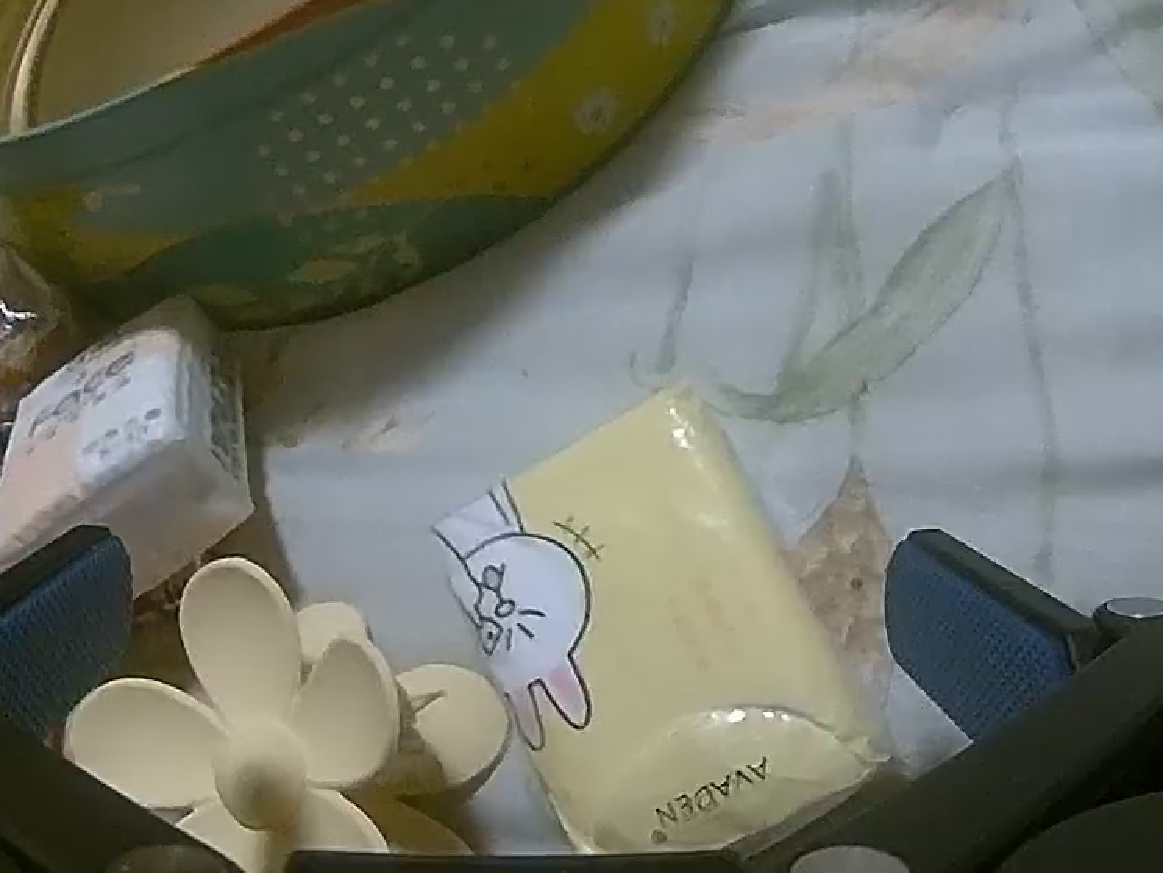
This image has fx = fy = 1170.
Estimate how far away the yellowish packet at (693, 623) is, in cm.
21.4
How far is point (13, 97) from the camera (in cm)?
40.7
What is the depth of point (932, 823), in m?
0.062
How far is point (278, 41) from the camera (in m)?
0.243
